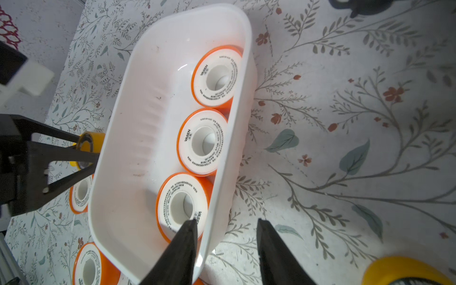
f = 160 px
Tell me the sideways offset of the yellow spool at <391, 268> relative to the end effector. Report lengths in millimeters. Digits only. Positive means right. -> 112
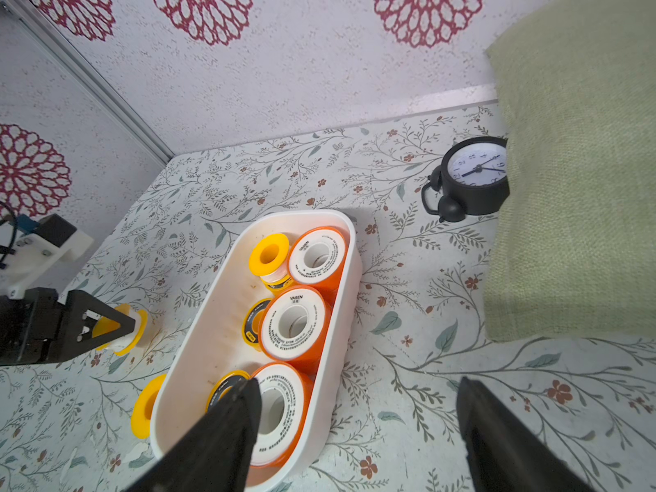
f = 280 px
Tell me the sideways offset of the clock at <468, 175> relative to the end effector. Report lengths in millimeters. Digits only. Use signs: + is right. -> 131
